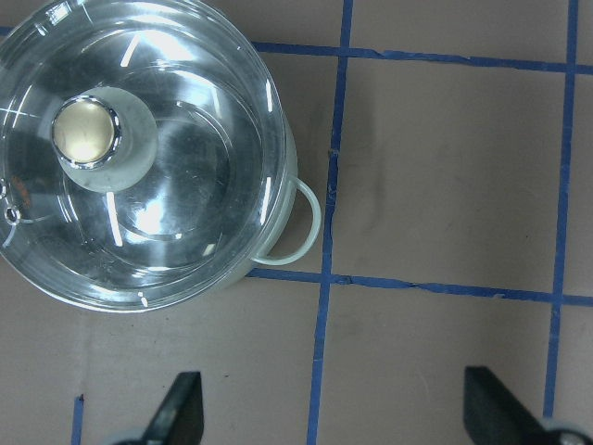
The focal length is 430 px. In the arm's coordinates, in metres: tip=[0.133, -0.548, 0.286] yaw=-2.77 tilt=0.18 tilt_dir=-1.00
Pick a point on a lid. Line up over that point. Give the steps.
Lid: at (143, 141)
Where the gripper would land: (322, 302)
Offset right in the picture ≈ -0.118 m
Offset up in the picture ≈ 0.124 m
Picture right, in the arm's axes = (cos(yaw), sin(yaw)) = (cos(-2.77), sin(-2.77)) = (-0.932, -0.363)
Picture up, in the arm's axes = (-sin(yaw), cos(yaw)) = (0.363, -0.932)
Move = offset right * picture right + offset up * picture up = -0.118 * (-0.932, -0.363) + 0.124 * (0.363, -0.932) = (0.155, -0.073) m
Goal = tip + move = (0.133, -0.548) + (0.155, -0.073) = (0.288, -0.621) m
Distance to move = sqrt(0.155^2 + (-0.073)^2) = 0.171 m
Lined up already (within 0.02 m)? 0.171 >= 0.02, so no
